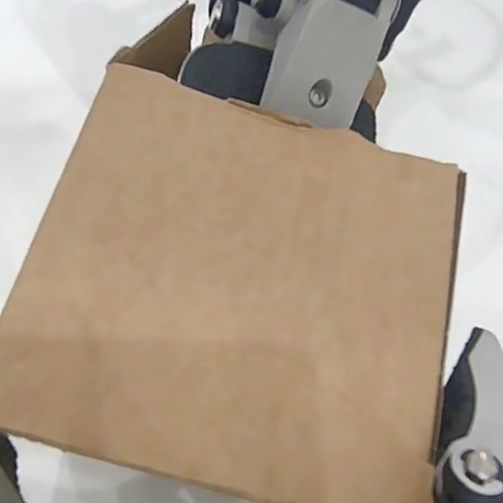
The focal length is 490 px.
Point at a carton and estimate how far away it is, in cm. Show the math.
Position in the image: (229, 309)
Opposite edges: (47, 208), (450, 312)
Size in the image = √((450 − 47)² + (312 − 208)²) = 416 px
Physical size ≈ 8.5 cm
Depth = focal length × physical size ÷ size in the image = 490 × 8.5 ÷ 416 = 10.0 cm
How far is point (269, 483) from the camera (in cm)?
8.3
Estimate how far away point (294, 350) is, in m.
0.092
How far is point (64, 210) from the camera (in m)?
0.098
